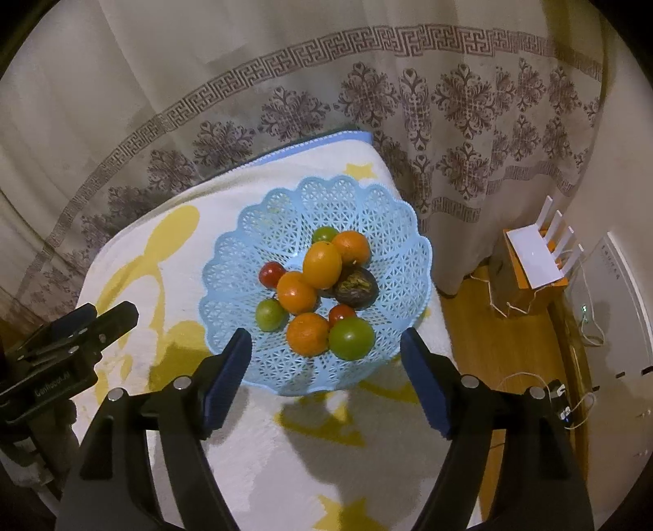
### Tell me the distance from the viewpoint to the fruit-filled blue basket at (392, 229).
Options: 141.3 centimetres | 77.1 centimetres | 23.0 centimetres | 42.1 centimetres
23.0 centimetres

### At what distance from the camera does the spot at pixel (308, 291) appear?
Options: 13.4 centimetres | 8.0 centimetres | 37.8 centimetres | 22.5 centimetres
22.5 centimetres

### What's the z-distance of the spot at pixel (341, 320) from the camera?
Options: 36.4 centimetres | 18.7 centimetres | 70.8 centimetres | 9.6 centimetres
18.7 centimetres

